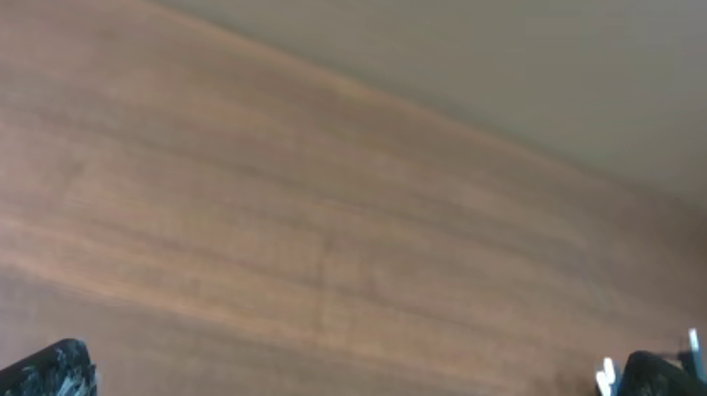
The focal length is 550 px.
how far away is the spot at <553, 371> from the camera in this shot
Report lengths in mm. Digits only. Answer: 380
how far past the spot at <146, 60> is the spot at <679, 185>, depth-wise
Report lengths in mm. Digits only. Answer: 270
the depth at the spot at <612, 36>? Report lengths in mm. Digits only. Answer: 607
For this image, determine the depth of the spot at <668, 100>. Report lengths in mm. Digits only. Answer: 660
Guess how far the spot at <578, 190> is from the lens. Report lengths in mm. Digits only. Answer: 646
